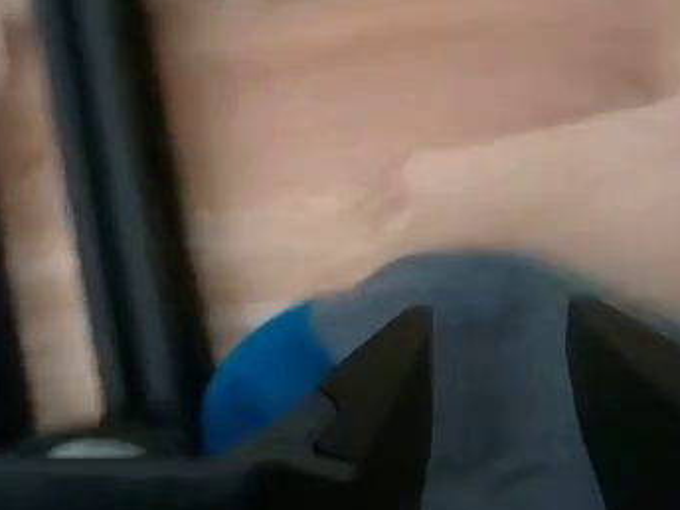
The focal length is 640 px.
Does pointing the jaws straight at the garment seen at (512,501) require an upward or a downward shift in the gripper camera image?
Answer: down
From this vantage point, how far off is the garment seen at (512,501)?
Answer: 16.1 centimeters
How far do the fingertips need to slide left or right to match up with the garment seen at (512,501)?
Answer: 0.9 centimeters right
